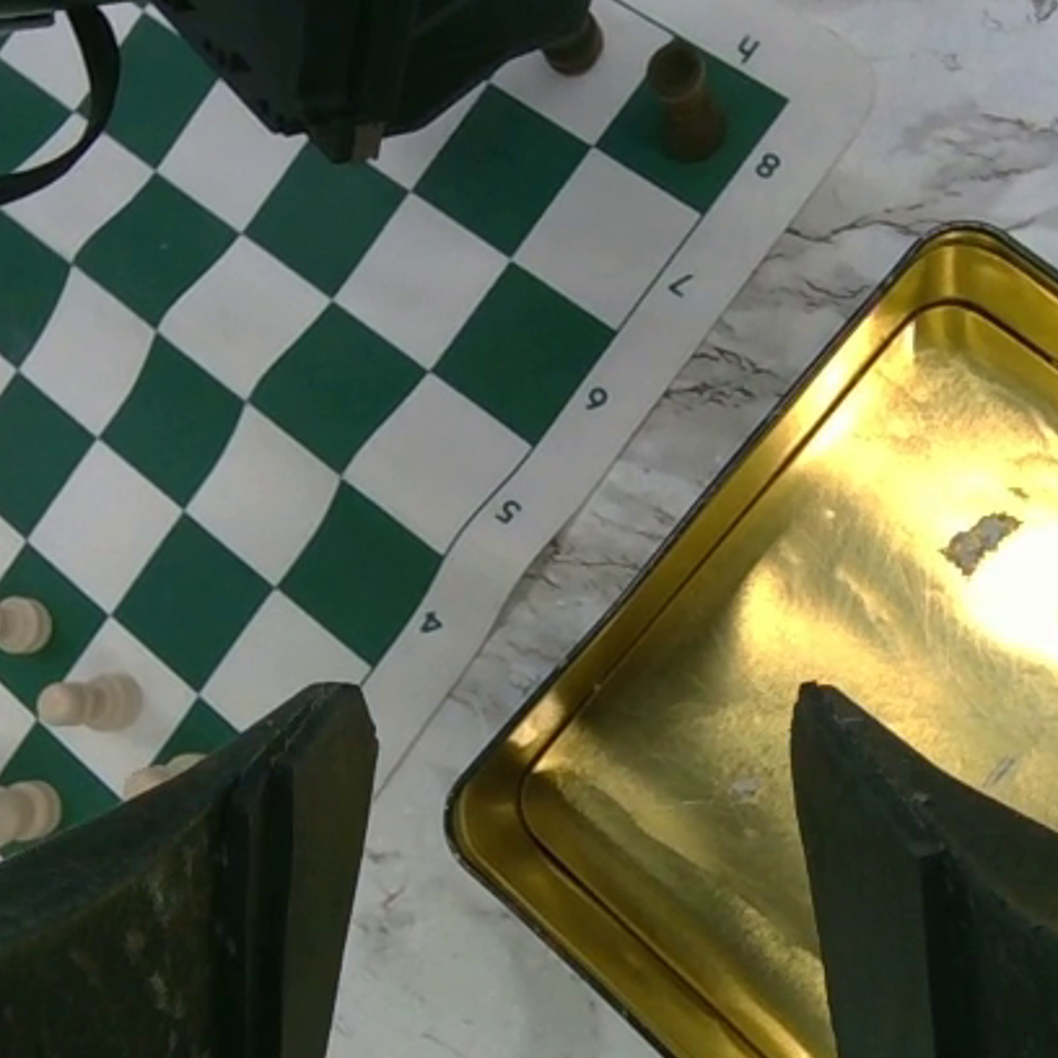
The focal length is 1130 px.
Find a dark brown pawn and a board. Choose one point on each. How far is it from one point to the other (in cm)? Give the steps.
Dark brown pawn: at (675, 68), depth ≈ 26.5 cm
Board: at (255, 379), depth ≈ 31.5 cm
Gap in the image plane ≈ 13.2 cm
Depth gap = 31.5 - 26.5 = 5.0 cm
Total distance = √(gap in the image plane² + depth gap²) = √(13.2² + 5.0²) = 14.1 cm
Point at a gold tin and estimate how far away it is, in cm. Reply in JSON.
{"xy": [1017, 540], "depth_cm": 26.3}
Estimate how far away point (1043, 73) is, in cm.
27.6
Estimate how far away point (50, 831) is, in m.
0.32
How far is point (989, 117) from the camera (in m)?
0.28
